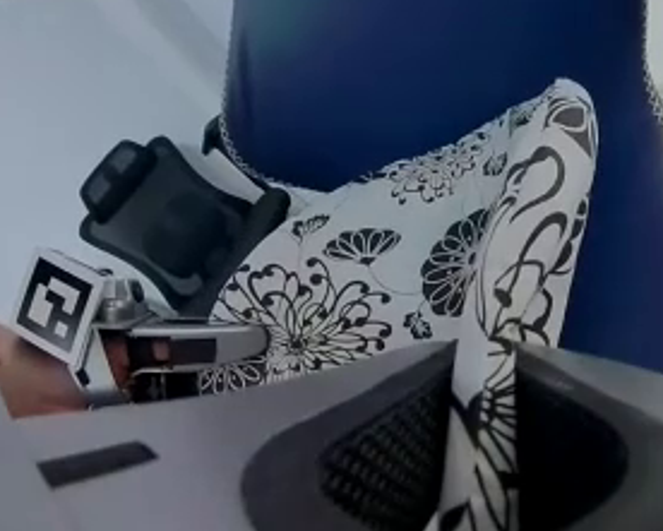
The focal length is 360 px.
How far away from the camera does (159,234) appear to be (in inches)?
55.90

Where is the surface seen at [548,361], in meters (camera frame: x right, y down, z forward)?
(0.054, 0.029, 0.087)

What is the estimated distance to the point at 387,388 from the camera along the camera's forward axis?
89 millimetres

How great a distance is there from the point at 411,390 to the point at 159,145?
5.286ft

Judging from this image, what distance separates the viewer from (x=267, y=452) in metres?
0.069

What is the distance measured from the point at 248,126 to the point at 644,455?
45.2 centimetres

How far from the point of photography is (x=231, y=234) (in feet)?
4.599

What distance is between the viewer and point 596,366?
79mm

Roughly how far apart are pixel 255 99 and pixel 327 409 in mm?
391

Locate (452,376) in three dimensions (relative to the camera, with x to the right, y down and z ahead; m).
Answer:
(0.032, 0.033, 0.102)

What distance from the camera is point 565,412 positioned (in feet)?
0.244

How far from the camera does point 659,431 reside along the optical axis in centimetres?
5.0

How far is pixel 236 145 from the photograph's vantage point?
449 mm

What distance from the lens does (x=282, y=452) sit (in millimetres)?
70

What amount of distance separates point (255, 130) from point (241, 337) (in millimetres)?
232

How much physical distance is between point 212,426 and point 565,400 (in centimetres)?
7.5

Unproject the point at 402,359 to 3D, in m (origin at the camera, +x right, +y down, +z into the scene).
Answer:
(0.018, 0.026, 0.103)
